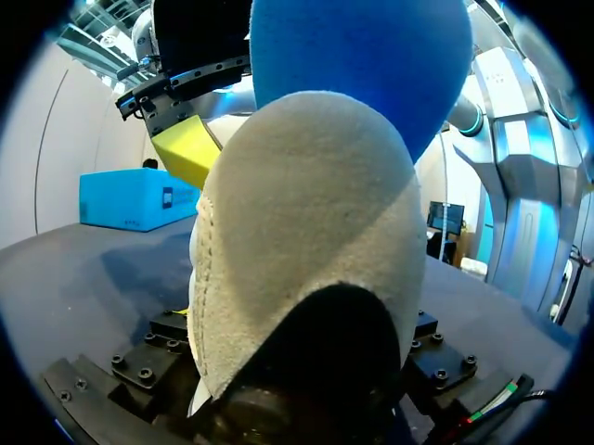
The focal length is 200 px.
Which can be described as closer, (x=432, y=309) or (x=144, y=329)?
(x=144, y=329)

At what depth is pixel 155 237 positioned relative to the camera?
0.319 metres

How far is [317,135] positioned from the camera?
0.047m

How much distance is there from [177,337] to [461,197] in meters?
3.335

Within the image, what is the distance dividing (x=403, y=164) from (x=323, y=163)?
26 millimetres

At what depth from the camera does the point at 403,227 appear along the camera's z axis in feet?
0.166

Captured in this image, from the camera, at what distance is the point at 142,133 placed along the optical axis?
1654 mm

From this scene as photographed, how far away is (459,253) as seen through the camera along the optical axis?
185.3 centimetres

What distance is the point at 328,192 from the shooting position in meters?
0.048

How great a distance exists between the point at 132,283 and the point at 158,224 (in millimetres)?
294

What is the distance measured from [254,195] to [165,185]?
49.0cm

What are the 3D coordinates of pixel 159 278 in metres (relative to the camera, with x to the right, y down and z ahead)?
(-0.152, 0.058, 0.176)

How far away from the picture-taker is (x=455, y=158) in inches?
89.52

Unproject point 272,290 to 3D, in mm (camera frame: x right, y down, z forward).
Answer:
(-6, 16, 48)

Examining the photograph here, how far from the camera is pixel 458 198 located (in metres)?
2.221

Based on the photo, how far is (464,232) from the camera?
1824 millimetres

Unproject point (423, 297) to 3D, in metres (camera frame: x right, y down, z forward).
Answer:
(0.153, 0.084, 0.188)

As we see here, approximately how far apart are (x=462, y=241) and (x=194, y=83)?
2.813 m

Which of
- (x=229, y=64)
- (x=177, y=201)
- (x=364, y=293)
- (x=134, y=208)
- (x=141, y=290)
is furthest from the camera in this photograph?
(x=177, y=201)

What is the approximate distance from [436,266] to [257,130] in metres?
0.392

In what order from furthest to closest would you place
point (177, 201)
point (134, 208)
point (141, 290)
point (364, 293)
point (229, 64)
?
point (177, 201), point (134, 208), point (141, 290), point (229, 64), point (364, 293)

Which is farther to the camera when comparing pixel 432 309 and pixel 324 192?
pixel 432 309

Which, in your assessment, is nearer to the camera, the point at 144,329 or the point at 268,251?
the point at 268,251
